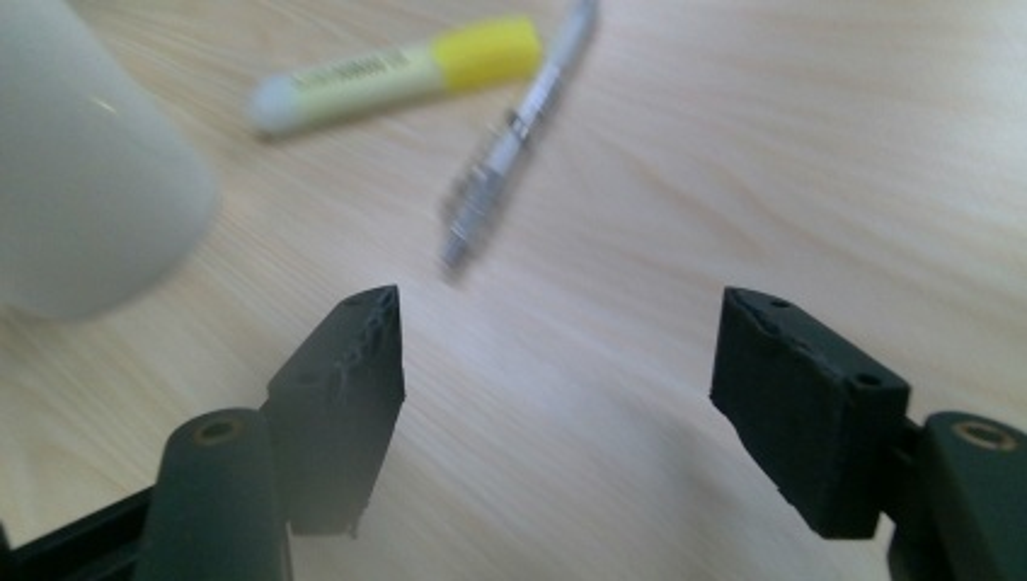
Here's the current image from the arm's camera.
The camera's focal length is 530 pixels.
Q1. Edge to edge, how wide is the yellow highlighter located at (483, 54), in cm? Roughly is fine. Don't use digits.
A1. Two centimetres.

Q2. From the image, estimate how long the yellow highlighter located at (483, 54) really is. Report lengths in cm. Roughly is fine. Don't use digits.
A2. Twelve centimetres.

Q3. Depth estimate for the silver pen located at (480, 190), please. Report lengths in cm. Roughly is fine. Don't use digits.
A3. Seventeen centimetres.

